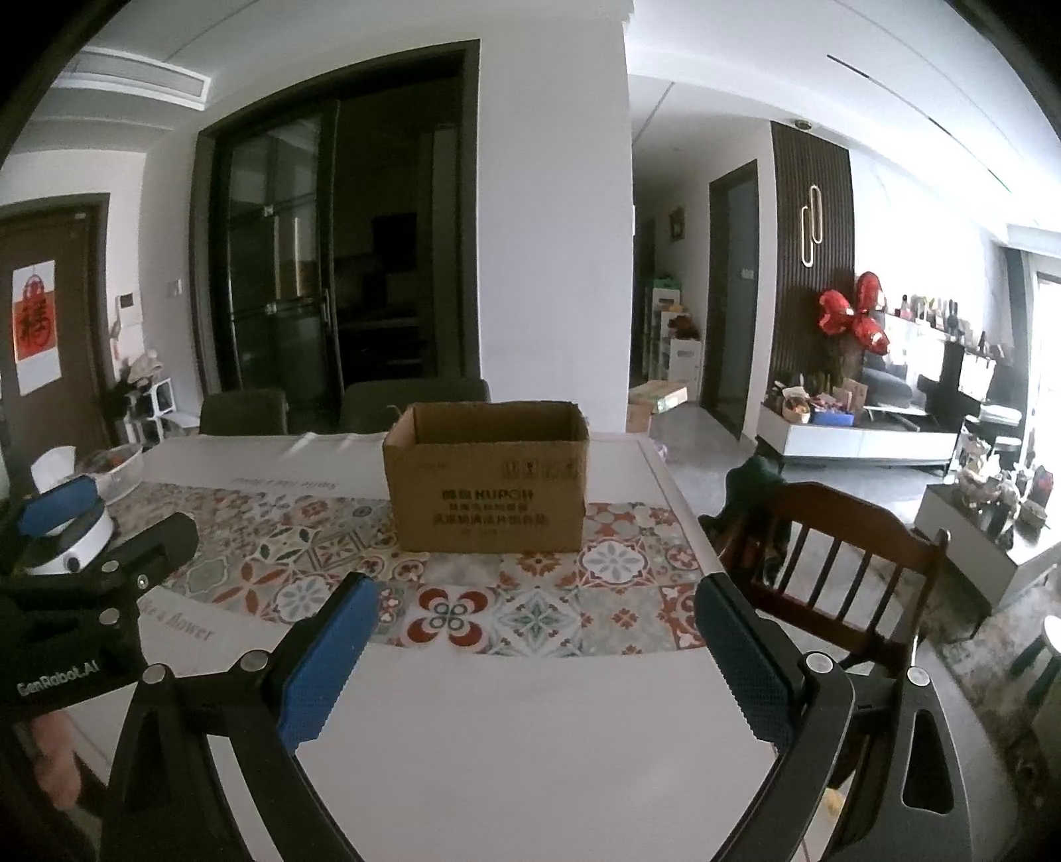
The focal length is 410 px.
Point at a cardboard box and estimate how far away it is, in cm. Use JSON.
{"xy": [487, 487], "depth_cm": 45.4}
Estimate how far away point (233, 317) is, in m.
1.593
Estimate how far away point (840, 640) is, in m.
0.438
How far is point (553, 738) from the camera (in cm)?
26.9
